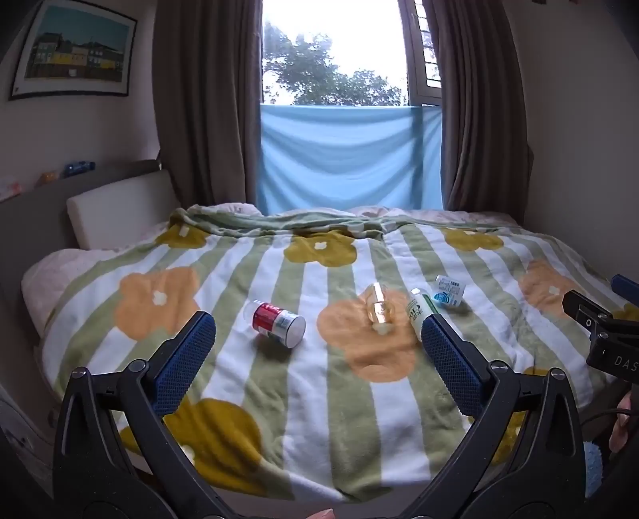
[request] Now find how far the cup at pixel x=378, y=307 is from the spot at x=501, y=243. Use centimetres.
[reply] 55.8 centimetres.
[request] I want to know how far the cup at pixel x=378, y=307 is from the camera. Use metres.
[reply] 0.554 metres.
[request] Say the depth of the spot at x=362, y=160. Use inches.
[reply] 51.3 inches.
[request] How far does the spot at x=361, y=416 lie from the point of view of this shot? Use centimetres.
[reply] 30.0 centimetres.
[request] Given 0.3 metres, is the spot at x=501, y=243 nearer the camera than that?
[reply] No.
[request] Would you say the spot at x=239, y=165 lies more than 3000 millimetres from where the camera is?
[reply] No.
